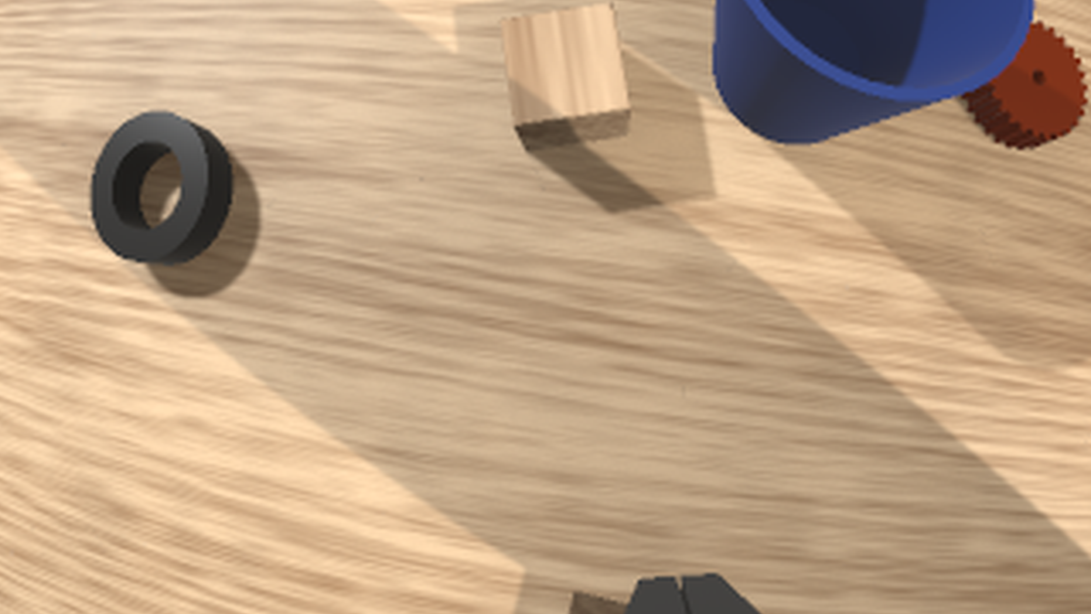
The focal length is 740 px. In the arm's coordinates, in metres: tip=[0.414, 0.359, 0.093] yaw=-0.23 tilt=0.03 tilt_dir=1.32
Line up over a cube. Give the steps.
Cube: at (567, 76)
Spot straight below the gripper: (643, 457)
Error right in the image ≈ -0.018 m
Error up in the image ≈ 0.117 m
Image right, in the arm's axes = (cos(yaw), sin(yaw)) = (cos(-0.23), sin(-0.23)) = (0.974, -0.228)
Image up, in the arm's axes = (-sin(yaw), cos(yaw)) = (0.228, 0.974)
Move = error right × image right + error up × image up = -0.018 × (0.974, -0.228) + 0.117 × (0.228, 0.974) = (0.009, 0.118) m
New position = tip + move = (0.414, 0.359) + (0.009, 0.118) = (0.423, 0.477) m
Distance to move = √(0.009² + 0.118²) = 0.118 m
Lined up before the move (within 0.02 m)? 0.118 ≥ 0.02, so no
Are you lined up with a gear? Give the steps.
Gear: at (1031, 93)
Spot straight below the gripper: (643, 457)
Error right in the image ≈ 0.142 m
Error up in the image ≈ 0.117 m
Image right, in the arm's axes = (cos(yaw), sin(yaw)) = (cos(-0.23), sin(-0.23)) = (0.974, -0.228)
Image up, in the arm's axes = (-sin(yaw), cos(yaw)) = (0.228, 0.974)
Move = error right × image right + error up × image up = 0.142 × (0.974, -0.228) + 0.117 × (0.228, 0.974) = (0.165, 0.082) m
New position = tip + move = (0.414, 0.359) + (0.165, 0.082) = (0.579, 0.441) m
Distance to move = √(0.165² + 0.082²) = 0.184 m
Lined up (within 0.02 m)? 0.184 ≥ 0.02, so no
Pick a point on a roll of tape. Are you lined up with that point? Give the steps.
Roll of tape: at (127, 182)
Spot straight below the gripper: (643, 457)
Error right in the image ≈ -0.185 m
Error up in the image ≈ 0.103 m
Image right, in the arm's axes = (cos(yaw), sin(yaw)) = (cos(-0.23), sin(-0.23)) = (0.974, -0.228)
Image up, in the arm's axes = (-sin(yaw), cos(yaw)) = (0.228, 0.974)
Move = error right × image right + error up × image up = -0.185 × (0.974, -0.228) + 0.103 × (0.228, 0.974) = (-0.157, 0.143) m
New position = tip + move = (0.414, 0.359) + (-0.157, 0.143) = (0.257, 0.502) m
Distance to move = √((-0.157)² + 0.143²) = 0.212 m
Lined up (within 0.02 m)? 0.212 ≥ 0.02, so no
